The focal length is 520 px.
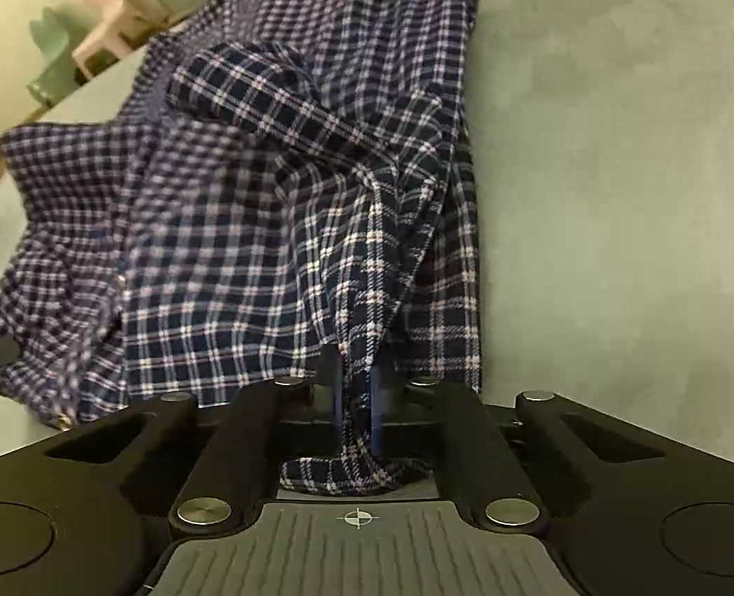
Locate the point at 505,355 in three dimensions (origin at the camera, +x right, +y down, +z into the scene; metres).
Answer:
(0.052, 0.022, 0.193)

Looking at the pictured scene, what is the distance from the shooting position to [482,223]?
0.735 ft

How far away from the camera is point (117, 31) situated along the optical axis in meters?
1.75

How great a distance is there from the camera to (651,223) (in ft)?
0.60

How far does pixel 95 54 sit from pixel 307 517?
97.20 inches

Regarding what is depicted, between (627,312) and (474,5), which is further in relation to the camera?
(474,5)

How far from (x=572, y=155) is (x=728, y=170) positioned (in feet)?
0.23

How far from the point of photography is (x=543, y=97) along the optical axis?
0.24m

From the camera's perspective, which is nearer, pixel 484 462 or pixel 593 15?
pixel 484 462

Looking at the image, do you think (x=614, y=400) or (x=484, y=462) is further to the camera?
(x=614, y=400)

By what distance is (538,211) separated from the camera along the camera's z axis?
213 mm

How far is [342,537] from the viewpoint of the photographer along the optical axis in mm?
59

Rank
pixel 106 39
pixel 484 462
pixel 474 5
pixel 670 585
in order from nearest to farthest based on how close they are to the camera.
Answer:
pixel 670 585 → pixel 484 462 → pixel 474 5 → pixel 106 39

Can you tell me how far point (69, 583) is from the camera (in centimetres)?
4.5

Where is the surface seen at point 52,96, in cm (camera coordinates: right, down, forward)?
(-153.6, -94.7, 207.0)

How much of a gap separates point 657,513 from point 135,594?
2.52 inches

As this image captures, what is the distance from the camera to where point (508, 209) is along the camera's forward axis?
220 mm

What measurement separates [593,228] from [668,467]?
0.15 m

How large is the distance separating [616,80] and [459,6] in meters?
0.11

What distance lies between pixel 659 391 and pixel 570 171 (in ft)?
0.34

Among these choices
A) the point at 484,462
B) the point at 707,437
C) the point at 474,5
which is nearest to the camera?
the point at 484,462

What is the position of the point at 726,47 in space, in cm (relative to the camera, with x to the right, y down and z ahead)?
(17.9, -12.0, 19.1)

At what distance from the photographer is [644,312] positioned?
0.17m
